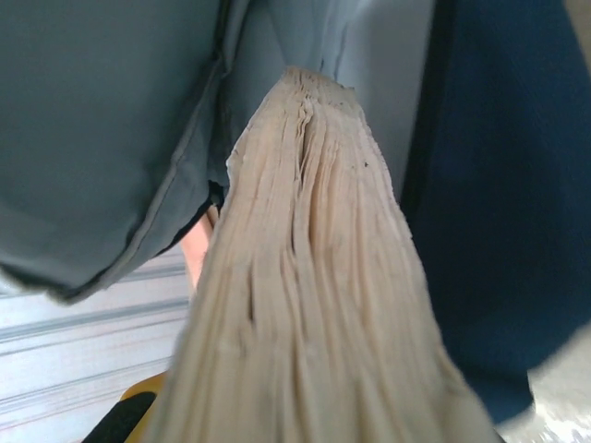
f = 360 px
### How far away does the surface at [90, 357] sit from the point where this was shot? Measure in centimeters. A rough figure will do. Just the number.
65

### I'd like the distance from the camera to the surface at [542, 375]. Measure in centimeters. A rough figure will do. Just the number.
18

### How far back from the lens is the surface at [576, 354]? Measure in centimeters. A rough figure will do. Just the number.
17

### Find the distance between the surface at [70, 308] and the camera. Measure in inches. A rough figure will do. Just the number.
26

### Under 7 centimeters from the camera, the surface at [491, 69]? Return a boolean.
false

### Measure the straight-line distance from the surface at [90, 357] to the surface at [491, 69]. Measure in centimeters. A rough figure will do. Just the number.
75

